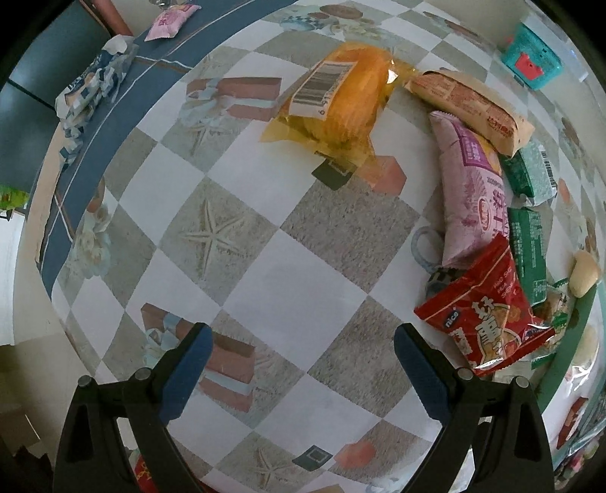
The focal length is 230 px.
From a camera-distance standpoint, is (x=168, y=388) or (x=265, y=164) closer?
(x=168, y=388)

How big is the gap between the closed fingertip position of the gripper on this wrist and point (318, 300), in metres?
0.016

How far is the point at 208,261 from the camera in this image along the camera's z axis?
141 mm

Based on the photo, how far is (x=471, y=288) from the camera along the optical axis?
0.103 metres

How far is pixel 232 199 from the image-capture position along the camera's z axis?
0.468 ft

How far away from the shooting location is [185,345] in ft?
0.280

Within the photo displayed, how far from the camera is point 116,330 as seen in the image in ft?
0.469

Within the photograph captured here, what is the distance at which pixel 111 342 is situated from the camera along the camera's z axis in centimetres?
14.2

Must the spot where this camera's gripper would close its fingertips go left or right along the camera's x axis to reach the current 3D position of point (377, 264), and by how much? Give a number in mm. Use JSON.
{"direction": "right", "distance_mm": 45}

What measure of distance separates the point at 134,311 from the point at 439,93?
28.0 centimetres

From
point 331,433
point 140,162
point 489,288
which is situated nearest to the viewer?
point 489,288

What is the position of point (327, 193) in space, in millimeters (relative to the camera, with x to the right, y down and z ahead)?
(16, -42, 139)

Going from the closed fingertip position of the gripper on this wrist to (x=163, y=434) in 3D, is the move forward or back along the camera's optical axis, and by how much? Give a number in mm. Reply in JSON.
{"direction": "back", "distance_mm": 89}

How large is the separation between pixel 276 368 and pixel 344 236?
9.1cm

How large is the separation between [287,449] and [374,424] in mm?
65

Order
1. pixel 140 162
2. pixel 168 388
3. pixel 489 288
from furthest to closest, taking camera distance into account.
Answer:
1. pixel 140 162
2. pixel 489 288
3. pixel 168 388

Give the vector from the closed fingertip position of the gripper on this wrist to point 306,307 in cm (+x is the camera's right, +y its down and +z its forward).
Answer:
(0.3, -0.7, 0.5)

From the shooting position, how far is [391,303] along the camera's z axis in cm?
13.3

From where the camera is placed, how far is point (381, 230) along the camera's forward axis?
136 mm

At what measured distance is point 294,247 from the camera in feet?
0.454

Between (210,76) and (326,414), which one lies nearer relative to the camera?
(326,414)

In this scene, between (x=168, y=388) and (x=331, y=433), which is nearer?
(x=168, y=388)

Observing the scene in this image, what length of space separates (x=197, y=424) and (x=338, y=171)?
208 mm

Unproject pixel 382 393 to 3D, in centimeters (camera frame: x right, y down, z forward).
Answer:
(5.3, 8.7, 12.9)

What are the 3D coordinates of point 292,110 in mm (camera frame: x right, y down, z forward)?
(-5, -84, 112)

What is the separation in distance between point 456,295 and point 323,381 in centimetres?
9.6
